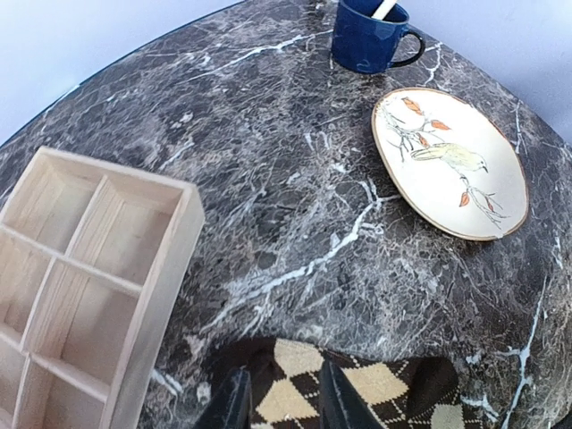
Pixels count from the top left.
Distance from the fingertips to the wooden divided tray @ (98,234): 197 mm.
Relative to where the gripper currently aims, the blue mug lies 99 mm right and 145 mm up.
Along the tool axis, the blue mug sits beyond the tool tip by 311 mm.
